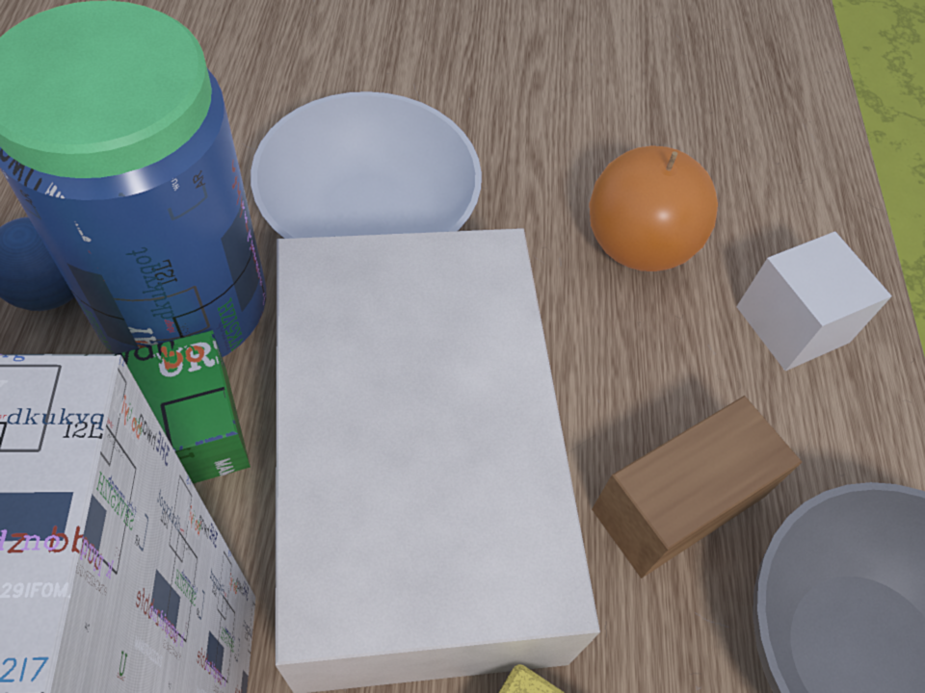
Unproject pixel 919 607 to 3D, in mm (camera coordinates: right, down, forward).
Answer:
(188, 108, 340)

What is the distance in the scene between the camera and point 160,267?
1.013 ft

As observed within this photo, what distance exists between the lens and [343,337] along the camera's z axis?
32.4 centimetres

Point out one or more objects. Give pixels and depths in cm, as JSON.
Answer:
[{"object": "ball", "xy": [29, 269], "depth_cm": 35.7}, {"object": "box", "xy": [419, 465], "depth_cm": 29.8}]

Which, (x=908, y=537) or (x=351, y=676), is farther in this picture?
(x=908, y=537)

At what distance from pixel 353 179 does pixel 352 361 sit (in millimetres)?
154

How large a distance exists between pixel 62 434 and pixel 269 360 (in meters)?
0.230

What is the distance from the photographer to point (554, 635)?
0.271 m

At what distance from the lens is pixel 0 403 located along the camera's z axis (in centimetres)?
15.7

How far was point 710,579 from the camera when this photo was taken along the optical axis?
0.345 metres

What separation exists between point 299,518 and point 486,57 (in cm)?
32.8

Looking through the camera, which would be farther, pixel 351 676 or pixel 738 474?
pixel 738 474

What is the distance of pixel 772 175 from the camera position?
469 millimetres

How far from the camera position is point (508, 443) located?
306 millimetres

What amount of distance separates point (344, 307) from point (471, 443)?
77 mm

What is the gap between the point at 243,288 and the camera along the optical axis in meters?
0.357

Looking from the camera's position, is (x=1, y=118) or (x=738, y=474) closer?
(x=1, y=118)

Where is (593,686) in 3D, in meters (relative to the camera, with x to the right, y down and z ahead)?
(0.051, 0.132, 0.320)
